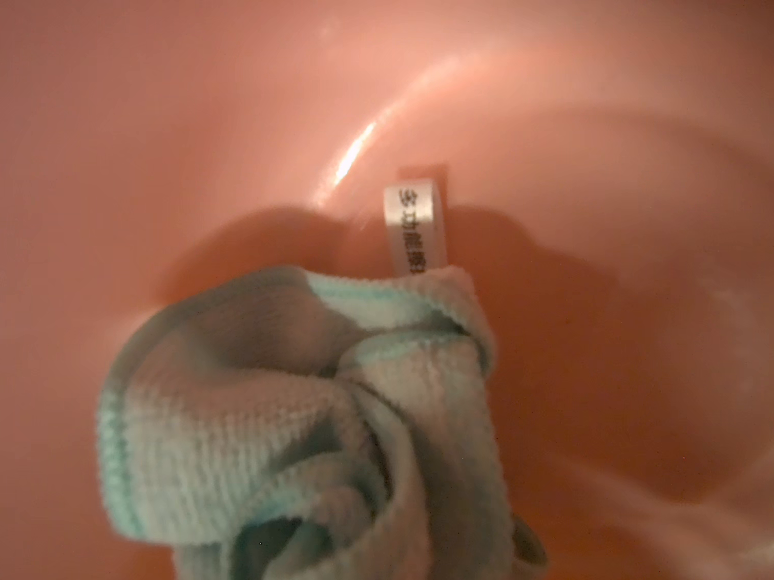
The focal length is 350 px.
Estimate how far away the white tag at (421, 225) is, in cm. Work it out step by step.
True size: about 1.3 cm
Edges: (386, 229), (443, 223)
Size in pixels = sqrt((443 - 386)^2 + (229 - 223)^2) = 57 px
Distance from the camera = focal length * true size / size in pixels = 350 * 1.3 / 57 = 8.0 cm
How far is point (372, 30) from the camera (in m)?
0.067
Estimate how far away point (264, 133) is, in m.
0.075
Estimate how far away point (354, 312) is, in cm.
7.7
